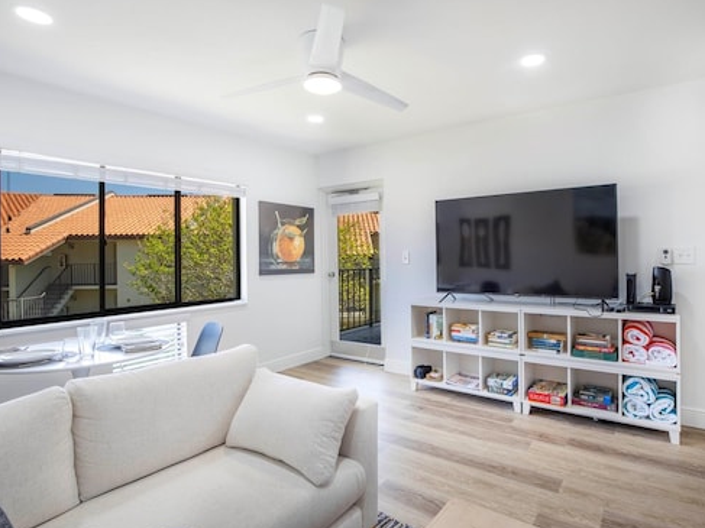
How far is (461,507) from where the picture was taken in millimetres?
1362

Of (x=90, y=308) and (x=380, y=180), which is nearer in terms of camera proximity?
(x=90, y=308)

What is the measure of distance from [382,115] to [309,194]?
169 cm

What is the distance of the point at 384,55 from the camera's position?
2.43 metres

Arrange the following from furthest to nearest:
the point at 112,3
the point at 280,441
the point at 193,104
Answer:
the point at 193,104
the point at 112,3
the point at 280,441

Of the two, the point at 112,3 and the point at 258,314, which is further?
the point at 258,314

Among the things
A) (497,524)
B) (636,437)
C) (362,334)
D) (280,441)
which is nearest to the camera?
(497,524)

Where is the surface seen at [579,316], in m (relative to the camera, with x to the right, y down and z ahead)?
(1.70, 0.39, 2.78)

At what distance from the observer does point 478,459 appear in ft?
7.85

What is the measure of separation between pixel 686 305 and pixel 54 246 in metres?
4.76

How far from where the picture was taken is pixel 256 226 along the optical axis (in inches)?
170

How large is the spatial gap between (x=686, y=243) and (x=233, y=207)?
405 cm

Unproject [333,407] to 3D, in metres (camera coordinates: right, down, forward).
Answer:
(-0.07, 0.57, 1.58)

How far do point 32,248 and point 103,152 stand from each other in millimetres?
868

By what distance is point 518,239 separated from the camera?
10.4 ft

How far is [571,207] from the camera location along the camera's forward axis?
2897 millimetres

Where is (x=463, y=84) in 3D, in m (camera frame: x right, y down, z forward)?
(0.82, -1.31, 2.81)

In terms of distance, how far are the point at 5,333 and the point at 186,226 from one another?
1542 millimetres

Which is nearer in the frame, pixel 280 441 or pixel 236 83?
pixel 280 441

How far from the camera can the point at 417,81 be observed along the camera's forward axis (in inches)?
110

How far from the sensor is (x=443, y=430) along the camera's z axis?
2820 mm

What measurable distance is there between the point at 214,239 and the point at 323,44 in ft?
8.65

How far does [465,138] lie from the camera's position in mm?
3747
